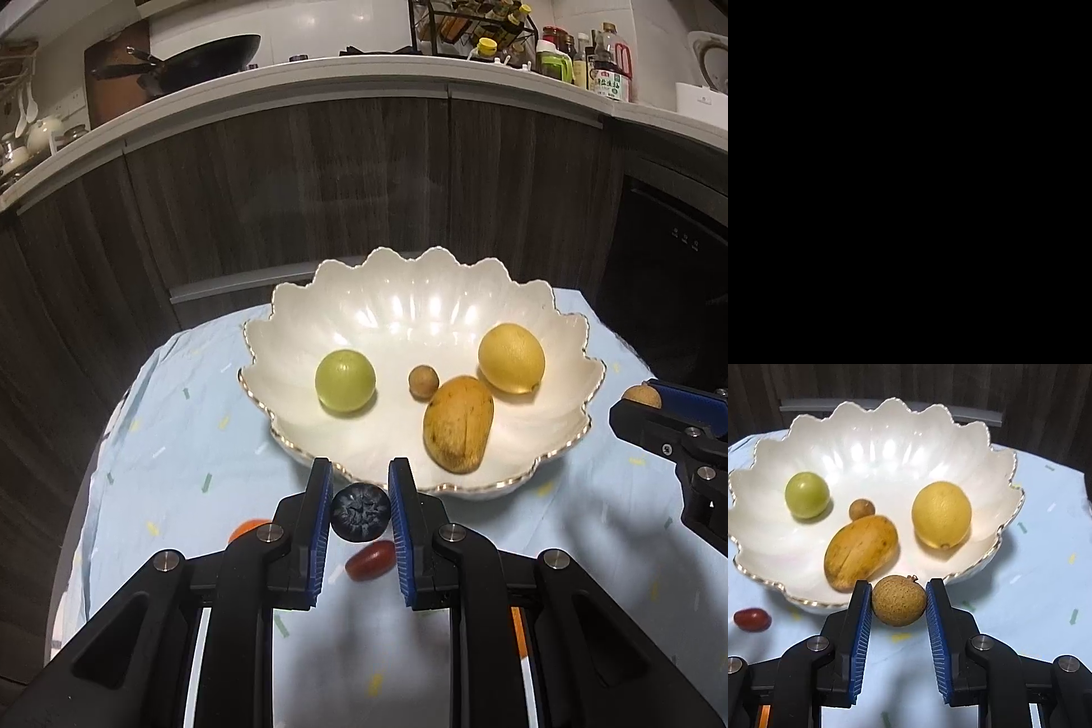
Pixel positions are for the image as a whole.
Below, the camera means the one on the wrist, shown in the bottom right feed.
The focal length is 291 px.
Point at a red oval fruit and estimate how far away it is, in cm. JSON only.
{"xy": [752, 619], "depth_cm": 21.0}
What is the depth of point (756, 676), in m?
0.06
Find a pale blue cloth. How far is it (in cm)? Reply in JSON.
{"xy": [1049, 564], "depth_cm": 24.3}
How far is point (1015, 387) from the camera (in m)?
0.54
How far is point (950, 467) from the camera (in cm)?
32.6
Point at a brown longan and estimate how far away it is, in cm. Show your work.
Location: (898, 601)
Edge pixels: (899, 575), (899, 627)
Size in pixels = 627 - 575 = 52 px
Real size ≈ 2.1 cm
Depth = focal length · real size / size in pixels = 291 · 2.1 / 52 = 11.8 cm
